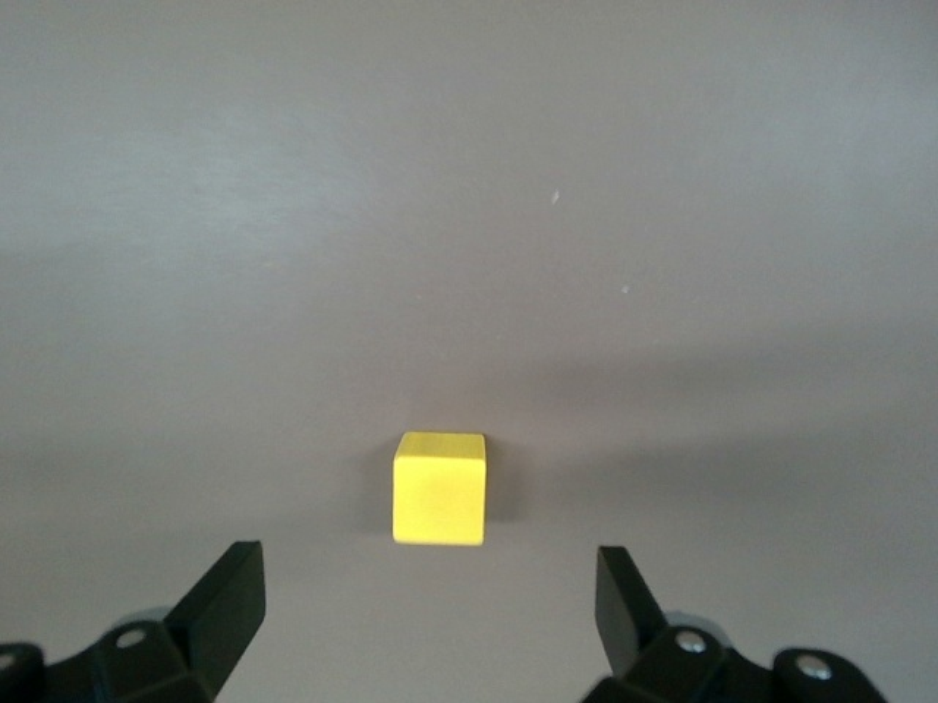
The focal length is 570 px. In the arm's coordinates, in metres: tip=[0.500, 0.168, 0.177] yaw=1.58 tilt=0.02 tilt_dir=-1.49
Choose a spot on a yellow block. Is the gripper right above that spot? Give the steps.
Yellow block: pixel (437, 465)
Going straight down, the gripper lands at: (457, 417)
Offset right in the image ≈ -0.009 m
Offset up in the image ≈ -0.014 m
Image right, in the arm's axes = (cos(yaw), sin(yaw)) = (cos(1.58), sin(1.58)) = (-0.009, 1.000)
Image up, in the arm's axes = (-sin(yaw), cos(yaw)) = (-1.000, -0.009)
Move = offset right × image right + offset up × image up = -0.009 × (-0.009, 1.000) + (-0.014) × (-1.000, -0.009) = (0.014, -0.009) m
New position = tip + move = (0.500, 0.168) + (0.014, -0.009) = (0.514, 0.159) m
Distance to move = √(0.014² + (-0.009)²) = 0.017 m
Lined up (within 0.02 m)? 0.017 < 0.02, so yes
